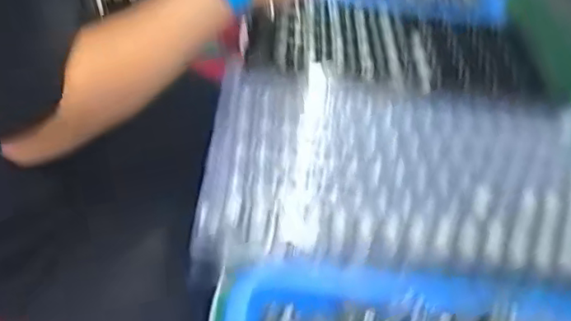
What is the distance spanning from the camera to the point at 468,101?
0.660 meters

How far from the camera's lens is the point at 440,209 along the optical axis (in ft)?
1.672

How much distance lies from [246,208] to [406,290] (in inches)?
5.13

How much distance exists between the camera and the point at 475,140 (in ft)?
1.985

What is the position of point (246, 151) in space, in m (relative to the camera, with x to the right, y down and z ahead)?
(-0.032, -0.007, 0.517)

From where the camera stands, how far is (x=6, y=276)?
654mm

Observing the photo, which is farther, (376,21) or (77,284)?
(376,21)

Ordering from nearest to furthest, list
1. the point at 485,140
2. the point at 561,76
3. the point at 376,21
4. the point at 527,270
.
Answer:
the point at 527,270 < the point at 485,140 < the point at 376,21 < the point at 561,76

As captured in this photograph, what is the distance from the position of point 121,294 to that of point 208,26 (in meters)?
0.283

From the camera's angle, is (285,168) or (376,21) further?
(376,21)

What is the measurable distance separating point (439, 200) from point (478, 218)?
0.110 ft

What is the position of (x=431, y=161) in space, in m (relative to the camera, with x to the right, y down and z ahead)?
(0.131, 0.001, 0.563)

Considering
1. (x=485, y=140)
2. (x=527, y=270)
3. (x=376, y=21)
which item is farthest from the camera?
(x=376, y=21)

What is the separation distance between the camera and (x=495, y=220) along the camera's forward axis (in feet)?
1.665

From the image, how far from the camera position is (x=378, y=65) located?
736 mm

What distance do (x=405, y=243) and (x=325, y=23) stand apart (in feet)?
1.278

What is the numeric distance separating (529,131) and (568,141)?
37mm

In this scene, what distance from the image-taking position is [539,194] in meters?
0.544

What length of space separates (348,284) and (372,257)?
28 millimetres

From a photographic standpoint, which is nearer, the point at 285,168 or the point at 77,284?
the point at 285,168

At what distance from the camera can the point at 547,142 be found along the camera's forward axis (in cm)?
61.6

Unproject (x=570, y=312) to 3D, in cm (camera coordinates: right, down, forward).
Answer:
(19.7, 10.5, 43.7)

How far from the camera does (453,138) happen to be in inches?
23.58
